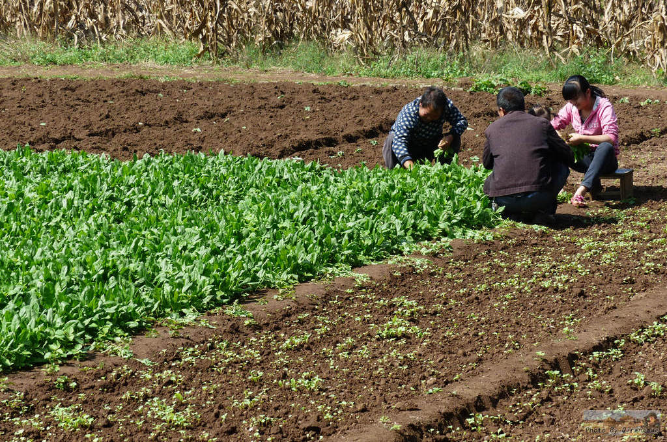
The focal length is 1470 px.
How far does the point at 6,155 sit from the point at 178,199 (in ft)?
11.6

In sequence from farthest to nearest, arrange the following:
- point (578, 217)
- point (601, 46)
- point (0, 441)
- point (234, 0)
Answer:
point (234, 0), point (601, 46), point (578, 217), point (0, 441)

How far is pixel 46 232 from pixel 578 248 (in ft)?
13.9

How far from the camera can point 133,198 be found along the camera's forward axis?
1353cm

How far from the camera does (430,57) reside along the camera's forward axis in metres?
29.7

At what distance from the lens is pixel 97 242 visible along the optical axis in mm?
10836

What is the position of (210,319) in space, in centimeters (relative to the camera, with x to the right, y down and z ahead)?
(-76, 61, 913)

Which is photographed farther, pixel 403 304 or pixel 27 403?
pixel 403 304

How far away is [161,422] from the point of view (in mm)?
6984

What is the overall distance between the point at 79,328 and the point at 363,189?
518 centimetres

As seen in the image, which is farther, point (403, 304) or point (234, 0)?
point (234, 0)

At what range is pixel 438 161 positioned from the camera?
15445mm

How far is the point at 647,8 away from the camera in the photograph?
90.7ft

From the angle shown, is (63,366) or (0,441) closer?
(0,441)

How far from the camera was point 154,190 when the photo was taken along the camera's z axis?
14.0m

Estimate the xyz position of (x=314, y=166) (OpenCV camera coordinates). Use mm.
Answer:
(-201, -572, 15383)

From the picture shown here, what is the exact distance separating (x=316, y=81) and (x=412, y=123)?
13.9m

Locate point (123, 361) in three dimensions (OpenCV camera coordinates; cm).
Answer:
(-115, 77, 805)

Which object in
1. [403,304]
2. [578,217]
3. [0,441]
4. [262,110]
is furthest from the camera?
[262,110]

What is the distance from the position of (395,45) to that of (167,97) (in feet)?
27.1

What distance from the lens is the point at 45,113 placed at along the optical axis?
73.0 ft

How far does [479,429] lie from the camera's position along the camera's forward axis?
6941 mm

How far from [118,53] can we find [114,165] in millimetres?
19491
